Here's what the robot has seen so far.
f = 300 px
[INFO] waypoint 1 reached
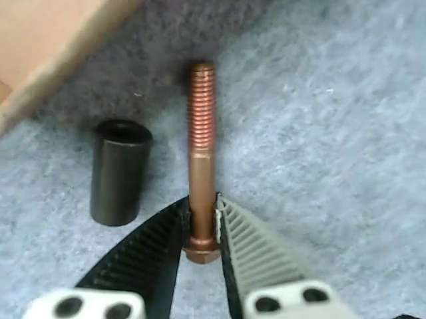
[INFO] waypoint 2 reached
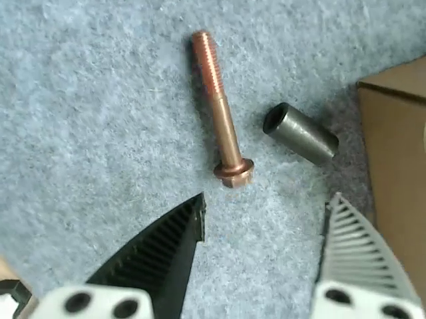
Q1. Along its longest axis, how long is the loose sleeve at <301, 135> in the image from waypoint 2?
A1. Roughly 0.039 meters at its longest.

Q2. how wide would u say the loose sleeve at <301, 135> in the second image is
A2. It's about 0.017 meters across.

